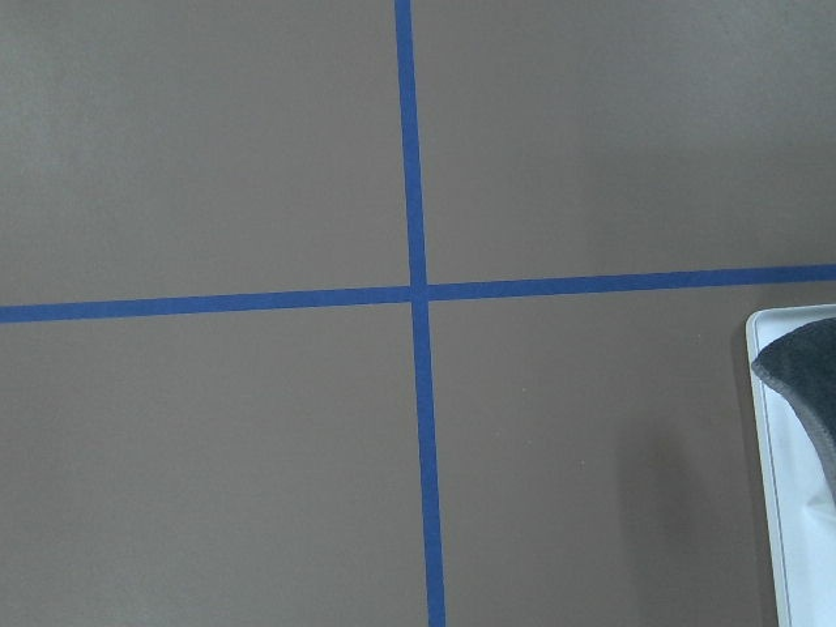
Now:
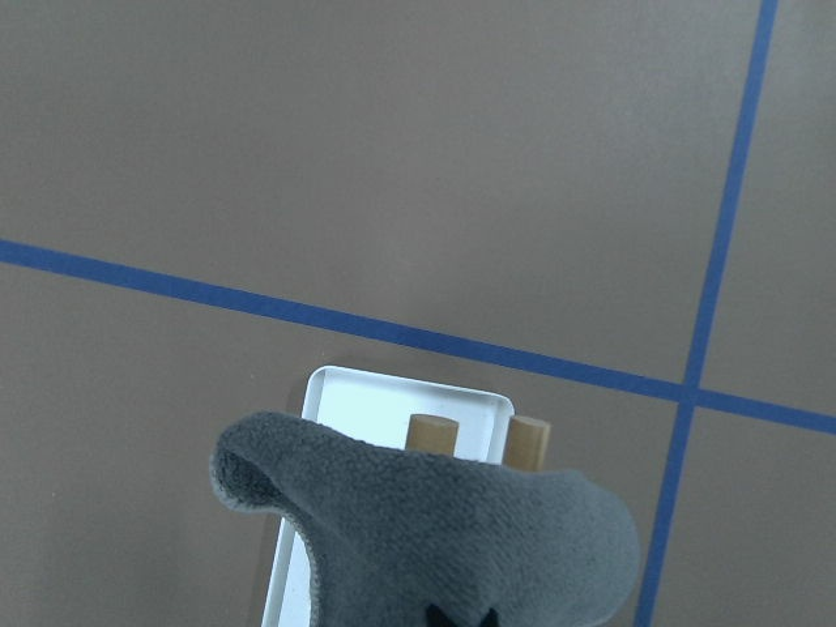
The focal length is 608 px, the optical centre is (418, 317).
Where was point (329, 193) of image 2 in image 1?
[712, 179]
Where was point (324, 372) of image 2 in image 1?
[756, 317]
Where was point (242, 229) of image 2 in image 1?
[656, 225]
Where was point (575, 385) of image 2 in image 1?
out of view
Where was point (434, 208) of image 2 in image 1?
[794, 167]
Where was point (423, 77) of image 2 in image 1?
[754, 70]
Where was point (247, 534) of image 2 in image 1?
[731, 463]
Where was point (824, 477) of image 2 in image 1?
out of view
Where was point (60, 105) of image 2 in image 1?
[504, 172]
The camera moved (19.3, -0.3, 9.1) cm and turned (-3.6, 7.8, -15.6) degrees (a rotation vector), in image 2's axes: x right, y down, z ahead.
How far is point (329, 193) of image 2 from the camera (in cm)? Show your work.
Same point in image 1: (712, 179)
Lens distortion: small
Without the rotation = (712, 179) rotated by (3.6, -7.8, 15.6) degrees = (649, 218)
Shift in x = 649 - 329 = 320 px
Pixels from centre = 649 - 418 = 231 px
Depth = (focal length × move right - pixels from centre × move ahead) / shift = (608 × 19.3 - 231 × 9.1) / 320 = (11734.4 - 2102.1) / 320 = 9632.3 / 320 = 30.1 cm
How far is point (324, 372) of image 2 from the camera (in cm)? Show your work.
Same point in image 1: (756, 317)
Lens distortion: small
Without the rotation = (756, 317) rotated by (3.6, -7.8, 15.6) degrees = (648, 355)
Shift in x = 648 - 324 = 324 px
Pixels from centre = 648 - 418 = 230 px
Depth = (focal length × move right - pixels from centre × move ahead) / shift = (608 × 19.3 - 230 × 9.1) / 324 = (11734.4 - 2093) / 324 = 9641.4 / 324 = 29.8 cm
